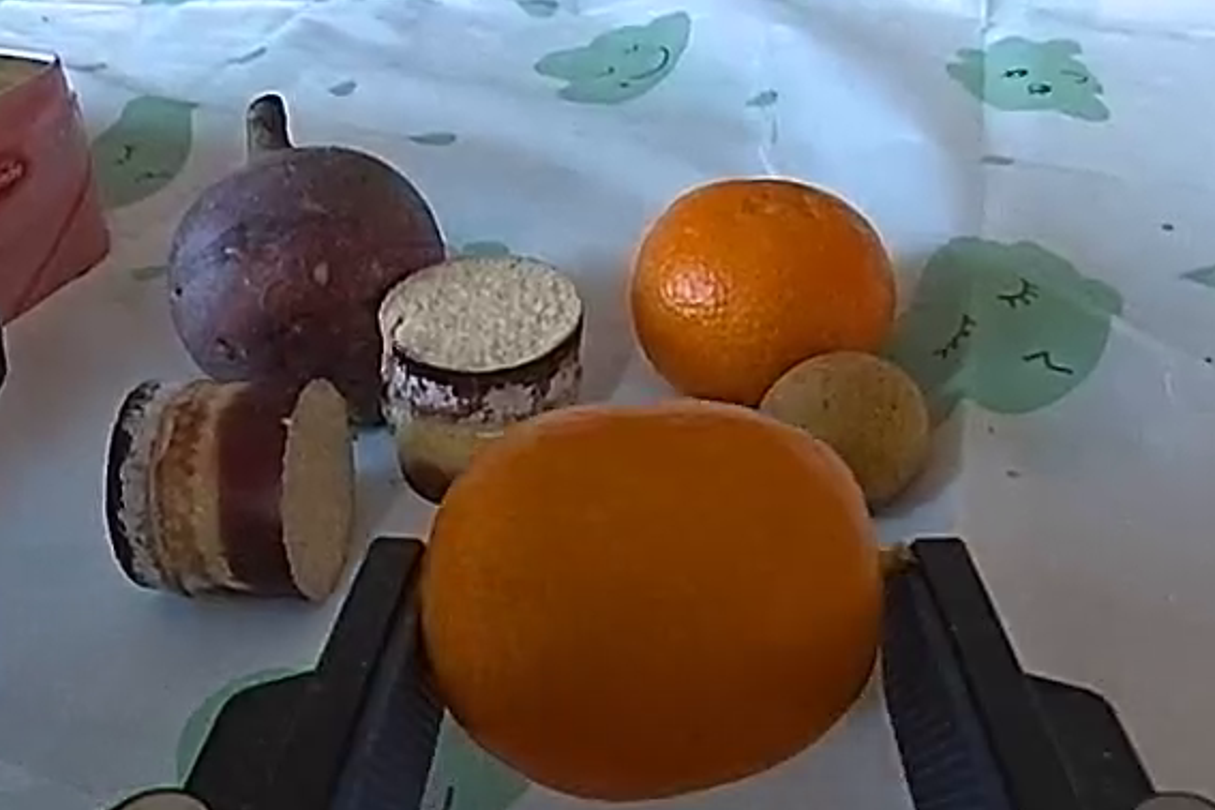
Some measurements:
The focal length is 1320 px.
Prompt: Which vertical edge of the picture, right or left, is furthest from the small brown round fruit located at [849, 399]?
Response: Left

Prompt: To push the small brown round fruit located at [849, 399] away from the orange located at [646, 601], which side of the small brown round fruit located at [849, 399] does my hand go on, left or right, from the camera's view?
Response: Left

